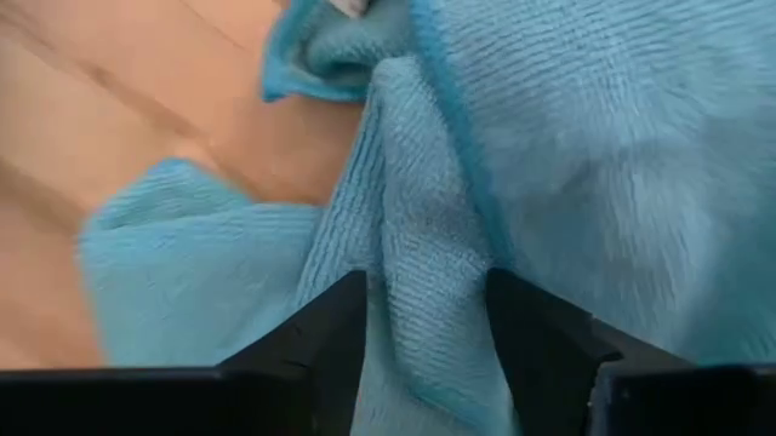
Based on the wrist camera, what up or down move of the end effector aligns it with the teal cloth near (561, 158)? up by 0.036 metres
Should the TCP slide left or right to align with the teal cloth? right
